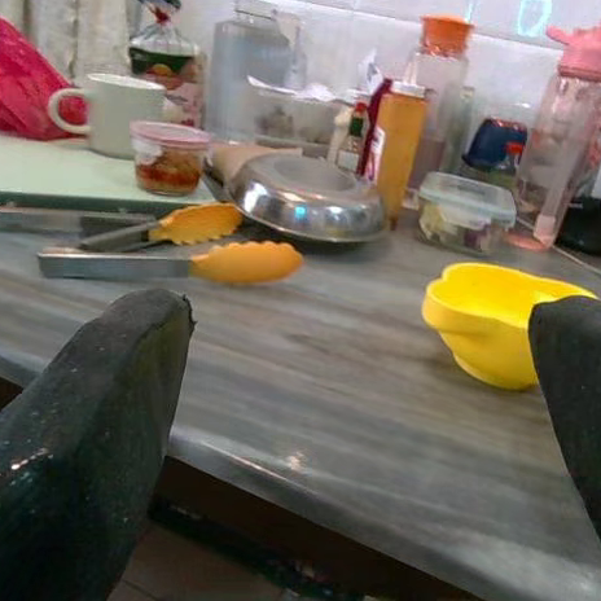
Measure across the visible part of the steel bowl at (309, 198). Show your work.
True span ≈ 16.0 cm
Endpoints: (226, 188), (382, 207)
Span in the image = √((382 - 226)² + (207 - 188)²) = 157 px
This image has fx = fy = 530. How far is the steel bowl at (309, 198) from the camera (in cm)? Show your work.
Distance = focal length × true span / span in the image = 530 × 16.0 / 157 = 54.0 cm
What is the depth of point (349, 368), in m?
0.335
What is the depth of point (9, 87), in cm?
60.2
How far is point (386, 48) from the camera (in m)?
0.855
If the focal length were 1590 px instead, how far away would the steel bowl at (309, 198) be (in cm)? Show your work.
Distance = focal length × true span / span in the image = 1590 × 16.0 / 157 = 162.0 cm
